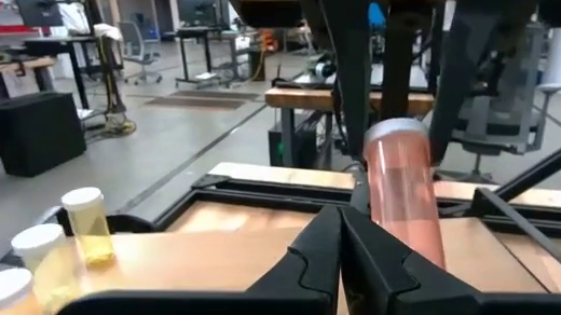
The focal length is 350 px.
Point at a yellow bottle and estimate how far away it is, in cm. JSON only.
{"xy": [84, 201], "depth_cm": 26.9}
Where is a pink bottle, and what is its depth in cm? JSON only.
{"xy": [410, 176], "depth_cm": 14.4}
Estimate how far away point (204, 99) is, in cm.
507.2
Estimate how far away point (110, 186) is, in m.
2.636
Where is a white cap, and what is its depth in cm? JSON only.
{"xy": [4, 287], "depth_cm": 18.3}
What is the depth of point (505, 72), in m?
1.694
